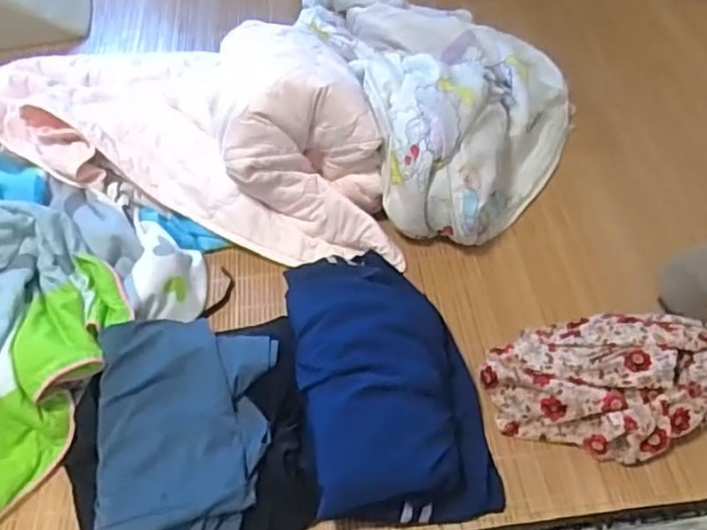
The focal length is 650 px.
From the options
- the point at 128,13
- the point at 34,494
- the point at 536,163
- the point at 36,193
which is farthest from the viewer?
the point at 128,13

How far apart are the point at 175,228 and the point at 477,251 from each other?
1.411ft

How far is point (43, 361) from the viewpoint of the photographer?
0.742m

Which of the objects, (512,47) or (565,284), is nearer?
(565,284)

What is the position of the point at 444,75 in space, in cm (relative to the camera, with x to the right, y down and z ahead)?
(12.5, -26.0, 89.0)

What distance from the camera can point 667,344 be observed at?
0.752 m

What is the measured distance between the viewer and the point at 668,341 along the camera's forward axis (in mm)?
760

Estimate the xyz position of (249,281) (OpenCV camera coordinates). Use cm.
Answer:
(-14.3, 2.3, 90.5)

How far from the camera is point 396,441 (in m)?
0.666

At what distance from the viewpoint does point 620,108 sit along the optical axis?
3.689 feet

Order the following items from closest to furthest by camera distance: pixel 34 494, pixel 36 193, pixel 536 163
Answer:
pixel 34 494 < pixel 36 193 < pixel 536 163

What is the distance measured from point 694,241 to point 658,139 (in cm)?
23.8

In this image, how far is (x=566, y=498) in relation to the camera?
706mm

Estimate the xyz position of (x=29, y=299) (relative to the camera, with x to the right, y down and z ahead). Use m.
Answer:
(-0.390, 0.042, 0.798)

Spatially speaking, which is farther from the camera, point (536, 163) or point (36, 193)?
point (536, 163)

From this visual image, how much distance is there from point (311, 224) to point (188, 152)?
0.682 feet

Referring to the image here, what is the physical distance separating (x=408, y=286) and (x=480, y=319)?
0.107m

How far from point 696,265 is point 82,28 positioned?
117.3cm

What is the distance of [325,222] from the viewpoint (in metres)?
0.914

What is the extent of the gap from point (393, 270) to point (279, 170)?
20.3 centimetres

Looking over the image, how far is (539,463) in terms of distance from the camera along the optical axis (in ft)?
2.401

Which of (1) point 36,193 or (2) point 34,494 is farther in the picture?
(1) point 36,193

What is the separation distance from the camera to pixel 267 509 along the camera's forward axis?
0.694 meters
